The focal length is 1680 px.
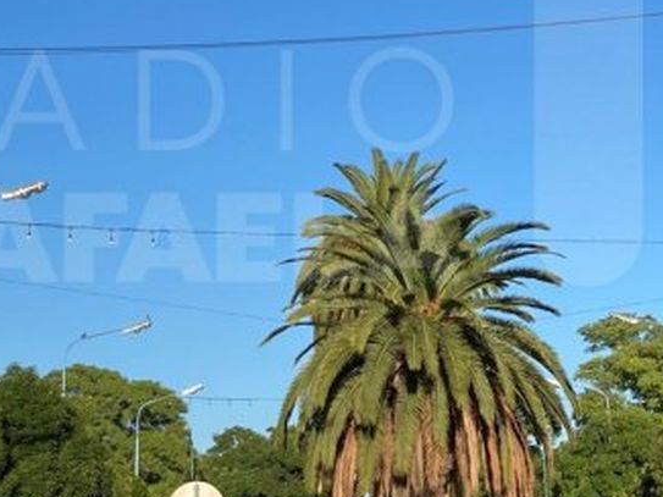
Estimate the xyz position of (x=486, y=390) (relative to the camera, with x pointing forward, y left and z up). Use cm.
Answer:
(3647, -336, -305)

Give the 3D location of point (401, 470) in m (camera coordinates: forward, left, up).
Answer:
(36.10, -1.49, -4.71)

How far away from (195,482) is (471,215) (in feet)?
49.4

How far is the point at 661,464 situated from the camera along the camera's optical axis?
59621mm

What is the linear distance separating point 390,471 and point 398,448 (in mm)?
1323

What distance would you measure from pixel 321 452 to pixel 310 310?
10.2 feet

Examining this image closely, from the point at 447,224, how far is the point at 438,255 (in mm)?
818

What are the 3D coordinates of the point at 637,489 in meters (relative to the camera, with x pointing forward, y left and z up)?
(66.95, -12.18, -9.52)

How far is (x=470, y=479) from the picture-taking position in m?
36.9

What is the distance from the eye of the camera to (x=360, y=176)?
1563 inches

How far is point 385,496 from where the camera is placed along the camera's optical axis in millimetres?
39729

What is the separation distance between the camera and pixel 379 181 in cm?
3963

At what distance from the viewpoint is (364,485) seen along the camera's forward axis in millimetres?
37038

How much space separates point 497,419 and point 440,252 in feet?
12.9

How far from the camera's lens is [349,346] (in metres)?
36.1

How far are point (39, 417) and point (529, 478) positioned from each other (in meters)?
22.1

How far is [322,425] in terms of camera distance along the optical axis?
37736 millimetres

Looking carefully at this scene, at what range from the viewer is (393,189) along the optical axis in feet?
130
